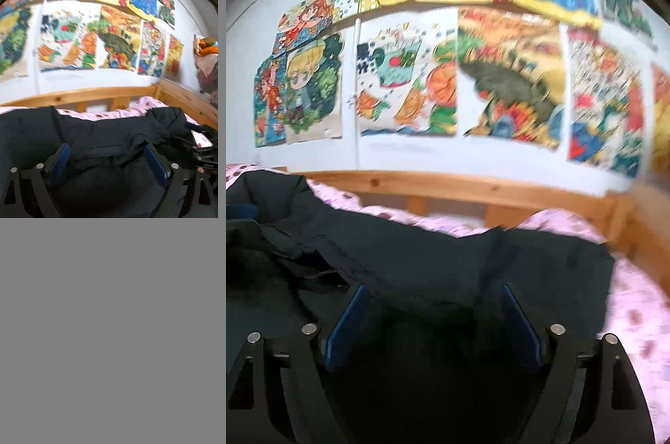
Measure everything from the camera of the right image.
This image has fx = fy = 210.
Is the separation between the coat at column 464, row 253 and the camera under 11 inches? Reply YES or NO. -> YES
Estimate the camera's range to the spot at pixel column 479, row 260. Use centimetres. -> approximately 16.8 centimetres
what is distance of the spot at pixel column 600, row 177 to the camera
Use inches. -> approximately 17.2 inches
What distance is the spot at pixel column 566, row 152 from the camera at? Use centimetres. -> approximately 43.1 centimetres
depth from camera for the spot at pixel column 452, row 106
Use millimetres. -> approximately 431 millimetres
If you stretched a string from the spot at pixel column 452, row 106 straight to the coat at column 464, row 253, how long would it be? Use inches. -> approximately 15.4 inches
